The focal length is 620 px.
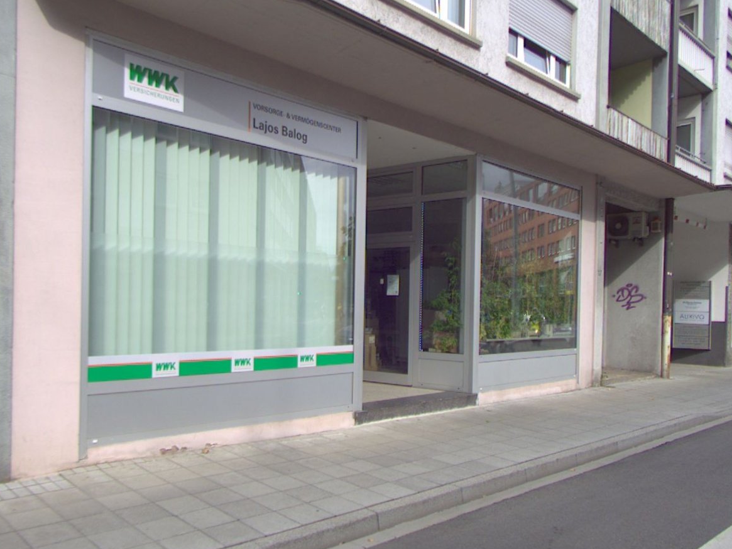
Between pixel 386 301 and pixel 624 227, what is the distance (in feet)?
17.7

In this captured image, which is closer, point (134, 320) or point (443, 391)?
point (134, 320)

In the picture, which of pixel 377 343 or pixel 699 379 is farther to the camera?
pixel 699 379

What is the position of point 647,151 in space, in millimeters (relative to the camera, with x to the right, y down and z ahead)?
(5537, -2326, 13153)

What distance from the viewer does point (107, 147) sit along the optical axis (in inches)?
200

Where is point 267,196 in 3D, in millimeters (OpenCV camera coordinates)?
(-1002, -761, 6302)

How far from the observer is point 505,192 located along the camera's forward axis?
9.38 metres

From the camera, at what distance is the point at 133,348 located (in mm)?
5226

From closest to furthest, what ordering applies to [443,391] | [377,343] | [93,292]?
[93,292], [443,391], [377,343]

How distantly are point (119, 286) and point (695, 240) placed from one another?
17.3 metres

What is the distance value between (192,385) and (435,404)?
3627mm

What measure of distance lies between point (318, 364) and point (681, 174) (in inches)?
349

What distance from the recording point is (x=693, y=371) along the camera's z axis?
1513 cm

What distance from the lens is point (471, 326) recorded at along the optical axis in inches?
349

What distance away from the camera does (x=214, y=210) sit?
5857 millimetres

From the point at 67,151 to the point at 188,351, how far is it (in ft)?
6.28

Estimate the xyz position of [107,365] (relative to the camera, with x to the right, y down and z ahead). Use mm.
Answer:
(-2131, 719, 4920)

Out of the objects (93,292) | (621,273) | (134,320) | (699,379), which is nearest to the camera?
(93,292)

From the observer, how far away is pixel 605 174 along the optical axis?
465 inches

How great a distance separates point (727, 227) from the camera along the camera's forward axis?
17.8 metres

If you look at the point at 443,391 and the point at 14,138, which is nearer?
the point at 14,138

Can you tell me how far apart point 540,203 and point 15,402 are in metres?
8.08

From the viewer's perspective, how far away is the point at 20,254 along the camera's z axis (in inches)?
174
